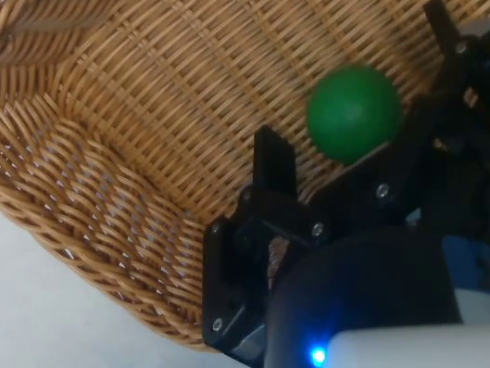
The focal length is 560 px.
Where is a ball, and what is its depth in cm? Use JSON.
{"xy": [352, 111], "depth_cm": 24.5}
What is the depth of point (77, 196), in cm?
26.9
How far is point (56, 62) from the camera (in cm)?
26.9
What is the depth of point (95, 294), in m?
0.352
